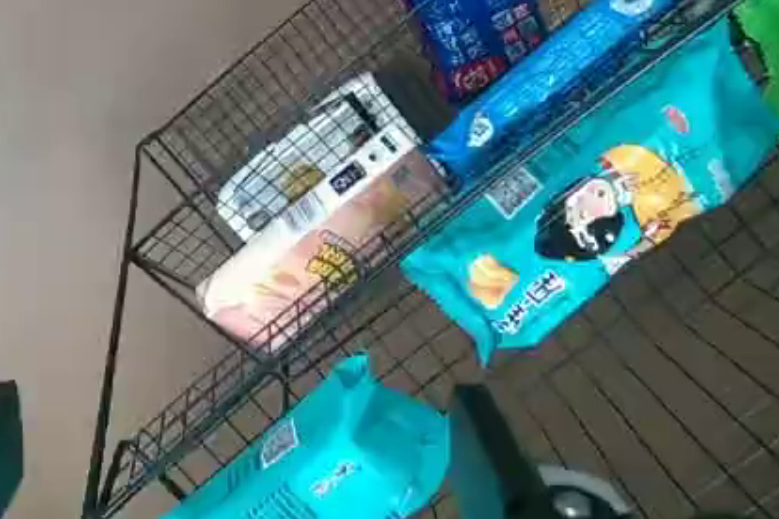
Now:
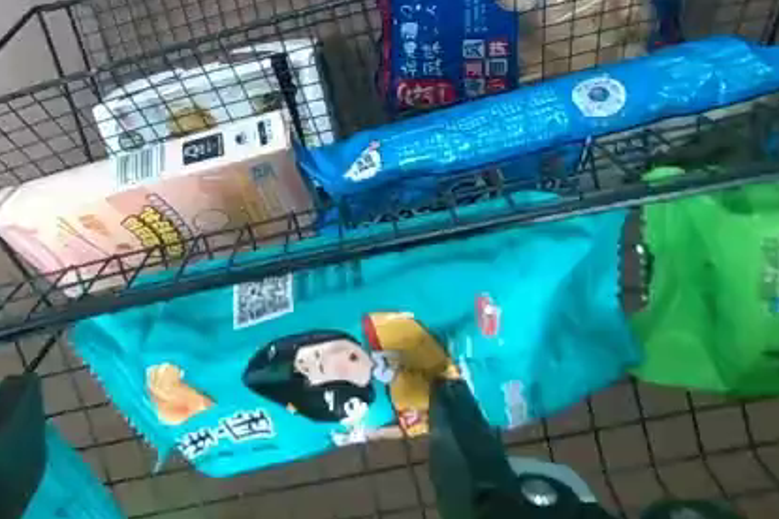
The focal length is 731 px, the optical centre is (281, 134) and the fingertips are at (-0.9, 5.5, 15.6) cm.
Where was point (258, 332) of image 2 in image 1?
[526, 212]
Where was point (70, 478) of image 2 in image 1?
[417, 415]
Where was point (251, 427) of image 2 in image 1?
[546, 289]
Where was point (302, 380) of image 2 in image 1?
[571, 231]
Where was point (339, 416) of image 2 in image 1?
[604, 250]
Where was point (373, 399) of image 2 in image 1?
[623, 224]
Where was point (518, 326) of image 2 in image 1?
[700, 117]
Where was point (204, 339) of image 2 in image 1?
[492, 233]
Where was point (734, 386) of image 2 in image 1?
out of view
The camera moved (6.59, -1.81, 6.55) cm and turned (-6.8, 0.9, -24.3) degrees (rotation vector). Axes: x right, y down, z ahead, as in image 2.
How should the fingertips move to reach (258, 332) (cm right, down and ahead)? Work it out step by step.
Match in image 1: (526, 212)
Lens distortion: small
Without the rotation = (526, 212) rotated by (6.8, -0.9, 24.3) degrees = (476, 217)
Parallax in x = 476 - 258 = 218 px
Pixels from centre = 476 - 281 = 195 px
Depth = (focal length · move right - pixels from centre · move ahead) / parallax = (731 · 6.59 - 195 · 6.55) / 218 = (4817.29 - 1277.25) / 218 = 3540.04 / 218 = 16.2 cm
Right of the camera = (x - centre x) · depth / focal length = (258 - 281) · 16.2 / 731 = -0.5 cm
Down from the camera = (y - centre y) · depth / focal length = (332 - 134) · 16.2 / 731 = 4.4 cm
Offset = (right, down, depth) - fingertips = (-0.5, 4.4, 16.2) - (-0.9, 5.5, 15.6) = (0.4, -1.1, 0.6) cm
Between the fingers? maybe
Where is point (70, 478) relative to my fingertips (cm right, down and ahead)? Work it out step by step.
Match in image 1: (417, 415)
Lens distortion: small
Without the rotation = (417, 415) rotated by (6.8, -0.9, 24.3) degrees = (296, 348)
Parallax in x = 296 - 70 = 226 px
Pixels from centre = 296 - 281 = 15 px
Depth = (focal length · move right - pixels from centre · move ahead) / parallax = (731 · 6.59 - 15 · 6.55) / 226 = (4817.29 - 98.25) / 226 = 4719.04 / 226 = 20.9 cm
Right of the camera = (x - centre x) · depth / focal length = (70 - 281) · 20.9 / 731 = -6.0 cm
Down from the camera = (y - centre y) · depth / focal length = (478 - 134) · 20.9 / 731 = 9.8 cm
Offset = (right, down, depth) - fingertips = (-6.0, 9.8, 20.9) - (-0.9, 5.5, 15.6) = (-5.1, 4.3, 5.3) cm
Between the fingers? no
